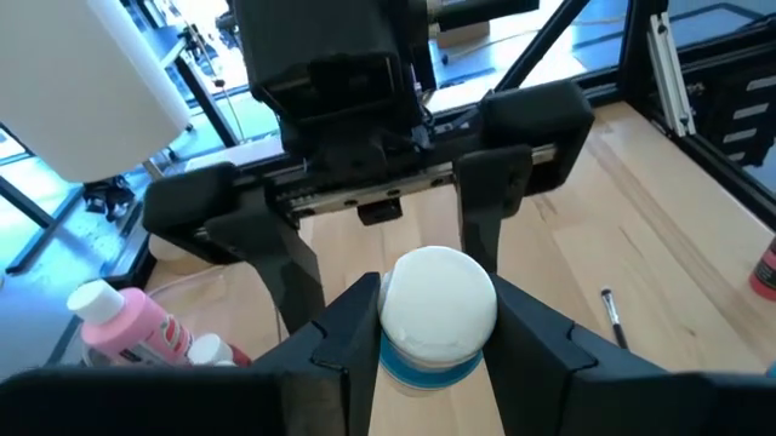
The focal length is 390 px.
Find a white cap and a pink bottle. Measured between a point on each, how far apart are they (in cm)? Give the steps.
White cap: pixel (95, 302), depth ≈ 28.0 cm
Pink bottle: pixel (130, 328), depth ≈ 29.2 cm
Difference in the image plane ≈ 2.9 cm
Depth difference = 29.2 − 28.0 = 1.2 cm
Total distance = √(difference in the image plane² + depth difference²) = √(2.9² + 1.2²) = 3.1 cm
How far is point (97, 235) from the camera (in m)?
2.23
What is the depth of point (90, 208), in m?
2.25
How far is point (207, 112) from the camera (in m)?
2.02
